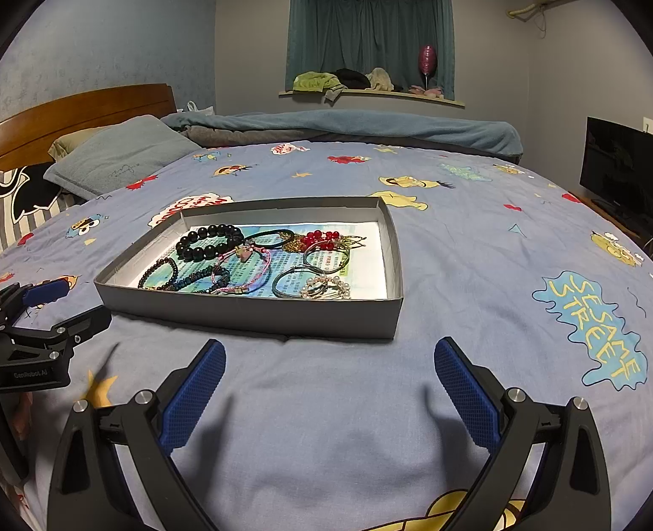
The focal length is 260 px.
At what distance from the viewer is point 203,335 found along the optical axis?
0.575 feet

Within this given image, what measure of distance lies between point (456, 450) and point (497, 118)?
2.578 metres

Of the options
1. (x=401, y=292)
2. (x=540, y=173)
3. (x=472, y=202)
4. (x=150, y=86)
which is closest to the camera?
(x=401, y=292)

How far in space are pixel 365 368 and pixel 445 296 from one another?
9.9cm

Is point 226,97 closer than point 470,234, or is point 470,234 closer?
point 470,234

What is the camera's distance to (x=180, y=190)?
554 millimetres

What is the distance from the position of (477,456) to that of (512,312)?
5.23 inches

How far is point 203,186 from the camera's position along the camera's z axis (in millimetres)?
554

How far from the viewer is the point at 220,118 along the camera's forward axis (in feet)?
3.634

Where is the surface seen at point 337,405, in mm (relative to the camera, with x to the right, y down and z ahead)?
(6, 73, 123)

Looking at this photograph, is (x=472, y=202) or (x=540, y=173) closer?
(x=472, y=202)

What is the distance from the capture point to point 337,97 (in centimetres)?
191.6

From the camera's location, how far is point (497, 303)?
18.5 centimetres

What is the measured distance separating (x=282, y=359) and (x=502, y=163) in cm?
108.5

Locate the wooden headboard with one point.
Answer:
[80, 115]

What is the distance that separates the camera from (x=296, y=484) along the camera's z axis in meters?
0.087

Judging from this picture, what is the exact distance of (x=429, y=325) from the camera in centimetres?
17.2

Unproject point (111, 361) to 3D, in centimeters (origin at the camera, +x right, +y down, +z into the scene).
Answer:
(-17.3, 7.6, 14.5)
